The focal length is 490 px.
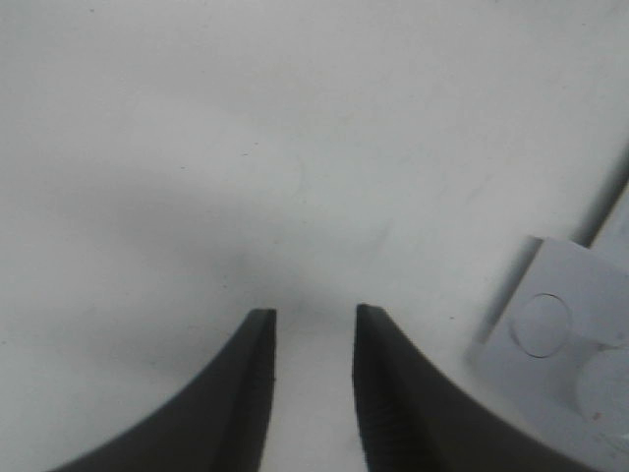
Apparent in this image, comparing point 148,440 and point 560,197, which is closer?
point 148,440

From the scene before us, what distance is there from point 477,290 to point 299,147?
154 millimetres

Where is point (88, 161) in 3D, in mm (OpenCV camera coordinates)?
(-104, -26, 228)

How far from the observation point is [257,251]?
0.871 feet

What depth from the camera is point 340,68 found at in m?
0.247

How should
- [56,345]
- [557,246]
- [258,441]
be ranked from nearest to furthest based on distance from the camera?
[258,441] → [56,345] → [557,246]

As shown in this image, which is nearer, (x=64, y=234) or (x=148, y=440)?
(x=148, y=440)

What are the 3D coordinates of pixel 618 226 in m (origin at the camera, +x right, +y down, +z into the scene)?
(0.158, 0.005, 0.257)

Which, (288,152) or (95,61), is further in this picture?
(288,152)

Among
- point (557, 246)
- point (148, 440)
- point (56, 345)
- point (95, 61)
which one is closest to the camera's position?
point (148, 440)

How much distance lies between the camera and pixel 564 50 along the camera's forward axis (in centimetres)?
27.9

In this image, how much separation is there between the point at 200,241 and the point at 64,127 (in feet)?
0.268

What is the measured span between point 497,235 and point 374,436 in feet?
0.770

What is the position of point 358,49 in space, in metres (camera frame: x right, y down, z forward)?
(0.022, -0.084, 0.247)

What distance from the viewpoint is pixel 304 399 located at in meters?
0.306

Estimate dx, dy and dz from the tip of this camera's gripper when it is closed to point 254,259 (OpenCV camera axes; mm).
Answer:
(-33, -8, 146)

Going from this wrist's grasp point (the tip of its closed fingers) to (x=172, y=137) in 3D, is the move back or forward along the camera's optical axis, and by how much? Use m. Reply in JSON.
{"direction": "forward", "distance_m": 0.115}

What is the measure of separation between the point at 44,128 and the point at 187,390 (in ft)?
0.599

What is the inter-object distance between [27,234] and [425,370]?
0.210 metres

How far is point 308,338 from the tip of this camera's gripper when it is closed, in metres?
0.177

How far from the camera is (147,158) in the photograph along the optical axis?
0.235 meters

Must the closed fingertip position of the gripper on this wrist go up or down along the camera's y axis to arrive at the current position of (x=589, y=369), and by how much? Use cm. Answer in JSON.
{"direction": "down", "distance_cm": 3.8}

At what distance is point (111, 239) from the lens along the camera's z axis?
0.242 m

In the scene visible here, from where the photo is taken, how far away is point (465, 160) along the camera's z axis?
285 millimetres

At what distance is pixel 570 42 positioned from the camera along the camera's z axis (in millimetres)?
279

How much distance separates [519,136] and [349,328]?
152 millimetres

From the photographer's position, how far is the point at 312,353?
0.973ft
